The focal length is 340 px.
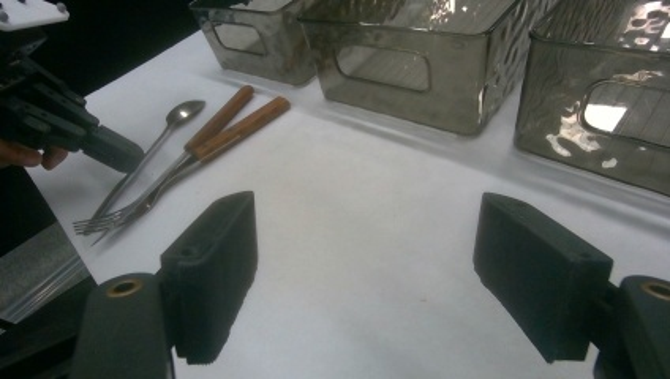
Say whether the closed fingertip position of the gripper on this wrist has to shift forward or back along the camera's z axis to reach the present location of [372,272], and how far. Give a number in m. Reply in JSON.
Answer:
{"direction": "forward", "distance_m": 0.081}

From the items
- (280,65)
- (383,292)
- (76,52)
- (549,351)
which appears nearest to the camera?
(549,351)

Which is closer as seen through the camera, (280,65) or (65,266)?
(280,65)

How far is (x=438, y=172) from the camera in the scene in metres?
0.231

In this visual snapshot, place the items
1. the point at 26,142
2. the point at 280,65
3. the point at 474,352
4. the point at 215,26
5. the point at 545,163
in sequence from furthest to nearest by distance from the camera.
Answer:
1. the point at 215,26
2. the point at 280,65
3. the point at 26,142
4. the point at 545,163
5. the point at 474,352

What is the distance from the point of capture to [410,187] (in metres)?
0.229

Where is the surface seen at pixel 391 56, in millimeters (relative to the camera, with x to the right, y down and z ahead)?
(39, -92, 236)

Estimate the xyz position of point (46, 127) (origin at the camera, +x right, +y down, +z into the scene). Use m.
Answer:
(-0.207, -0.045, 0.246)

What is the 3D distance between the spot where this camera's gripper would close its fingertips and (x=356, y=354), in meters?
0.091

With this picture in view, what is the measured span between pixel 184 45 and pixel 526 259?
562mm

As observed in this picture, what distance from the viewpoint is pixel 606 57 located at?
0.507 ft

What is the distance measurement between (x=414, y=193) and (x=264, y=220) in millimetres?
104

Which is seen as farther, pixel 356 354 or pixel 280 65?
pixel 280 65

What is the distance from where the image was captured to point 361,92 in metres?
0.282

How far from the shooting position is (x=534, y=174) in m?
0.212

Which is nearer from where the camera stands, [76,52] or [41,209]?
[76,52]

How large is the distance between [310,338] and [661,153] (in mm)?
196

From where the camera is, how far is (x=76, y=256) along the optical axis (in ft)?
3.673

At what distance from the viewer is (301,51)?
1.078 ft

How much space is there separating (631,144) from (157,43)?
104.3cm

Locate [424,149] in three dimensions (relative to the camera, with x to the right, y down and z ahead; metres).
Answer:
(0.065, -0.029, 0.250)

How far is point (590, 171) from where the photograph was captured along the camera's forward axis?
0.198 m

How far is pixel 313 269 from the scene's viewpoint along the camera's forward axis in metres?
0.204

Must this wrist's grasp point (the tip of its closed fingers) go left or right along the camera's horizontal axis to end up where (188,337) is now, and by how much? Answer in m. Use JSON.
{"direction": "left", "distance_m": 0.038}

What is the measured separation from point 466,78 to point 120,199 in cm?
29.0

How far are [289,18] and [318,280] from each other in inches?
9.12

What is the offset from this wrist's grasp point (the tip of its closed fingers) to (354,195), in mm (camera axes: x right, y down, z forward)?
(5, -3, 124)
